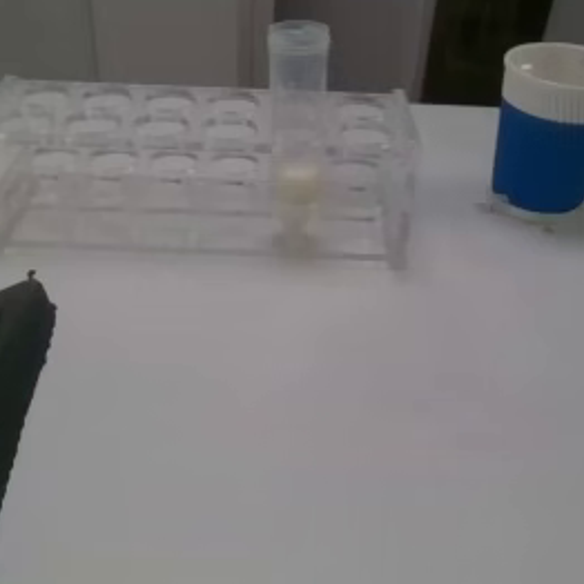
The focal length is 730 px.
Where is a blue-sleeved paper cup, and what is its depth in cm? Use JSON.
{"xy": [562, 110], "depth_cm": 40.4}
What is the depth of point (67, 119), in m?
0.407
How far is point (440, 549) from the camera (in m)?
0.271
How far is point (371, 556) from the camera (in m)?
0.268
